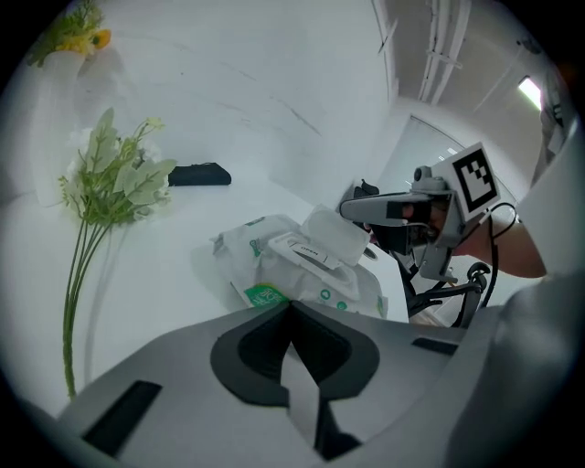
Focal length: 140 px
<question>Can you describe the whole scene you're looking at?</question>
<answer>A white tabletop against a pale, marble-like wall holds a sprig of artificial-looking flowers, a dark object and a soft white and green pack with its lid open. A gripper's dark jaws are at the bottom of the view, and another device with a black and white square marker is on the right, near a person's arm. More flowers stand in a white vase at the upper left.</answer>
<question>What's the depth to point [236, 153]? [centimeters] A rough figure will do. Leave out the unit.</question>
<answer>40</answer>
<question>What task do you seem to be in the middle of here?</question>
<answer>Handling a pack of wipes</answer>
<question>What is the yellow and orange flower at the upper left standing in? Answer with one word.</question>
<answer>Vase</answer>
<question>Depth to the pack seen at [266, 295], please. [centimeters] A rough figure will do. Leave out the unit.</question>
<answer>12</answer>
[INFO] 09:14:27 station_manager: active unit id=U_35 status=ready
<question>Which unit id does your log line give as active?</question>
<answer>U_35</answer>
